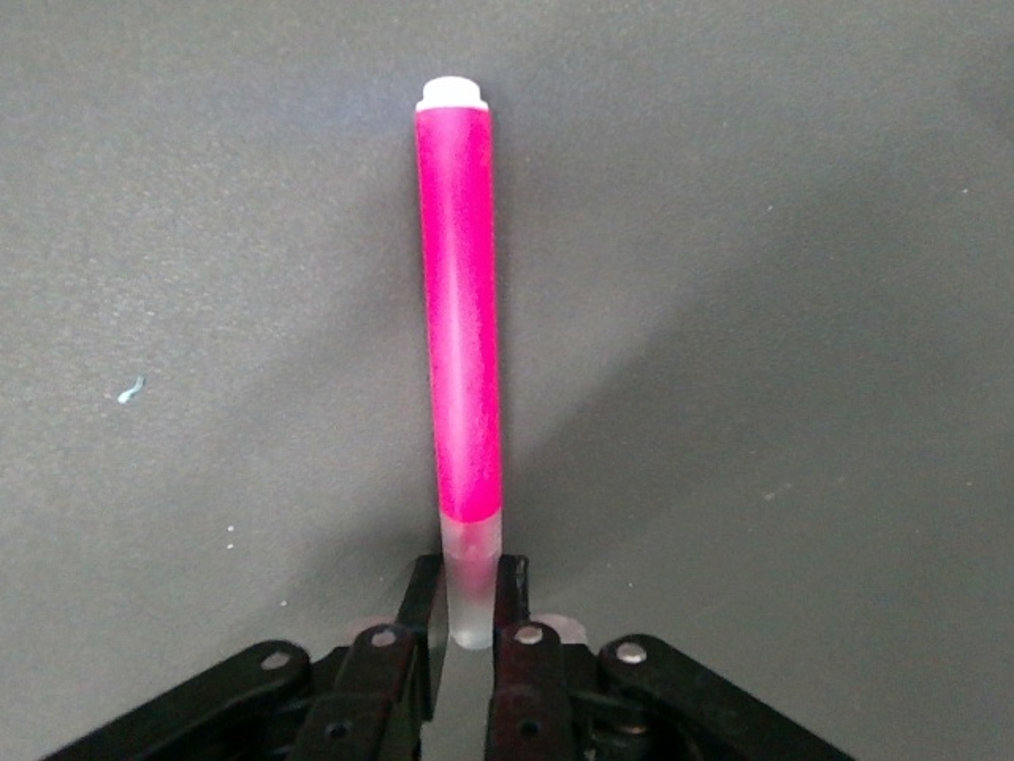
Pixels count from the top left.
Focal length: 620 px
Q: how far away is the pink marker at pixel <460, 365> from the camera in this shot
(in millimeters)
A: It's roughly 137 millimeters from the lens.
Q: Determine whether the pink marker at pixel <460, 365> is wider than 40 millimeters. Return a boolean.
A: false
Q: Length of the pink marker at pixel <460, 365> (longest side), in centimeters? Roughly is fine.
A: I'd put the pink marker at pixel <460, 365> at 14 centimeters.
